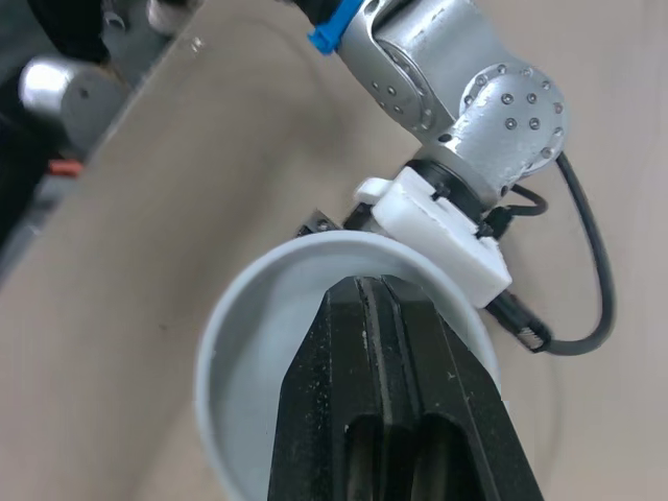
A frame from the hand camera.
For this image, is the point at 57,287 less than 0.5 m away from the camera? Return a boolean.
true
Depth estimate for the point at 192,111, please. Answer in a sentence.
Looking through the camera, the point at 192,111 is about 0.253 m away.
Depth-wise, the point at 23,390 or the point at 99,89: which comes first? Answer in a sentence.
Between the point at 23,390 and the point at 99,89, the lens is nearest to the point at 23,390.
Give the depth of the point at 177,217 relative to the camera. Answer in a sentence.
From where the picture was taken, the point at 177,217 is about 0.231 m away.
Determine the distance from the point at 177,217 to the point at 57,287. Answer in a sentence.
Between the point at 177,217 and the point at 57,287, the distance is 0.069 m.
